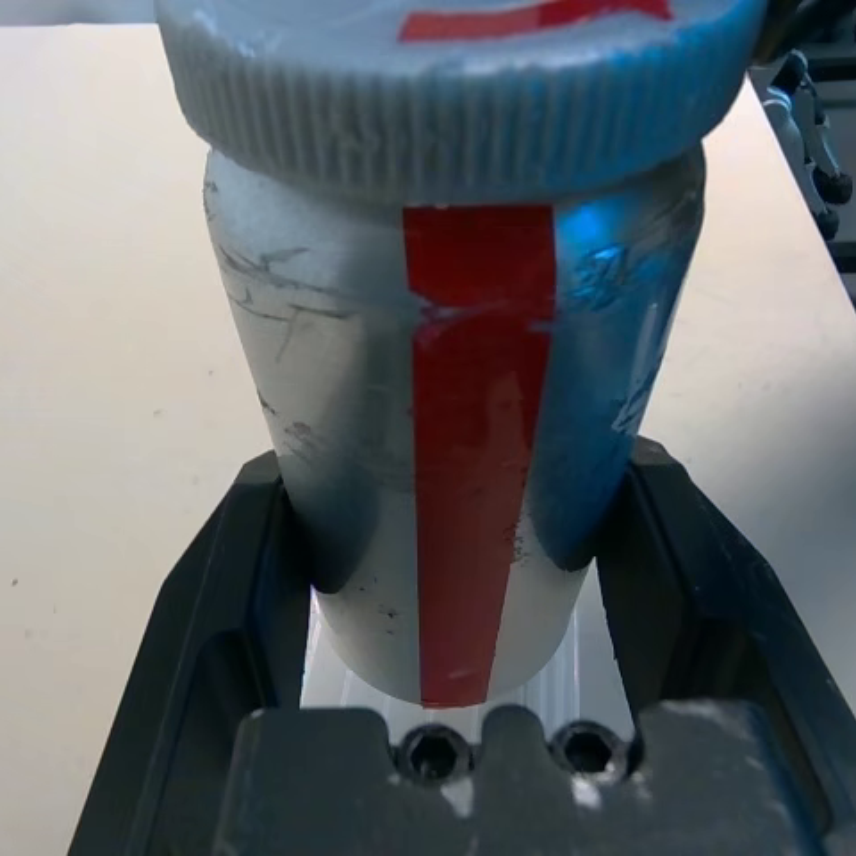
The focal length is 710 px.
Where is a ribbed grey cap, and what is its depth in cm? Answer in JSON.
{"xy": [402, 102], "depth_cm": 5.8}
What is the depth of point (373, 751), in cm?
6.7
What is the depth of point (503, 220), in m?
0.067
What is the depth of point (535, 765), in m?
0.064
